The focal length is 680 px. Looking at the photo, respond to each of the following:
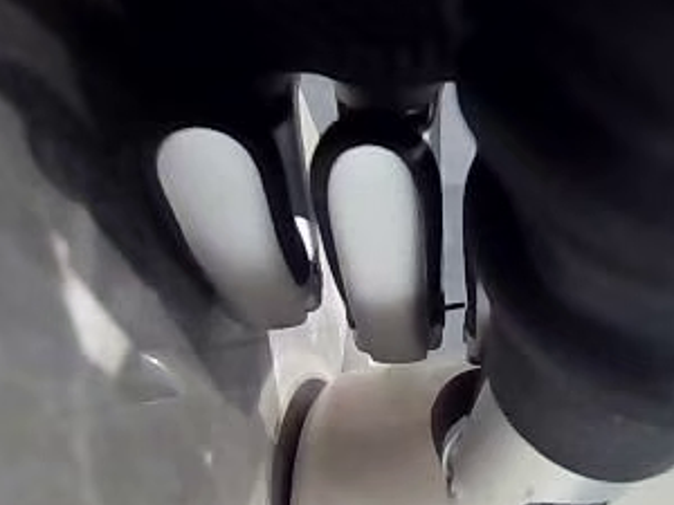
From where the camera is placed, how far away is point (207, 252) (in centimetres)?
10.5

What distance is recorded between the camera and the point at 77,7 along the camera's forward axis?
10.2 centimetres

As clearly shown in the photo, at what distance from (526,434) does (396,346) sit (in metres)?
0.043

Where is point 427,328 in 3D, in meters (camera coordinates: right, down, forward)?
(0.016, 0.013, 0.118)

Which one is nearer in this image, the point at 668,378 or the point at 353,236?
the point at 668,378

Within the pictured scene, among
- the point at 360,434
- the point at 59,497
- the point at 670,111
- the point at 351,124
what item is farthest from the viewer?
the point at 360,434

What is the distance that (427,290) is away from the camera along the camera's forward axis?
111mm

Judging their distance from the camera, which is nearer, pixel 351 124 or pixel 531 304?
pixel 531 304

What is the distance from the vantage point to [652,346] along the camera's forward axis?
0.201ft

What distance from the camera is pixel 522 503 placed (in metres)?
0.090

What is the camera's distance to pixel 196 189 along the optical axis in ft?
0.323

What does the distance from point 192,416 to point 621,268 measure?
0.071 meters

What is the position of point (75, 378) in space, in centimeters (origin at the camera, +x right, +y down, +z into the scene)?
(-2.9, 1.5, 8.4)

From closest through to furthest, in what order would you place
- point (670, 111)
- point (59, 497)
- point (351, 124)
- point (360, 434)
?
point (670, 111)
point (59, 497)
point (351, 124)
point (360, 434)

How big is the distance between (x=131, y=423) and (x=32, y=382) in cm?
1.7

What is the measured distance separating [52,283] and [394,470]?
0.065 meters

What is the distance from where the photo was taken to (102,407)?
0.286ft

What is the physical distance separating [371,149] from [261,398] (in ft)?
0.191

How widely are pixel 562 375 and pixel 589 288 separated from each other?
0.038 ft

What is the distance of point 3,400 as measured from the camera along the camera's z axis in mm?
73

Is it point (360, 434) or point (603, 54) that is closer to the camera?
point (603, 54)

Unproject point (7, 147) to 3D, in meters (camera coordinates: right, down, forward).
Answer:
(-0.034, -0.010, 0.083)

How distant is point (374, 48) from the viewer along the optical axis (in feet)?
0.276
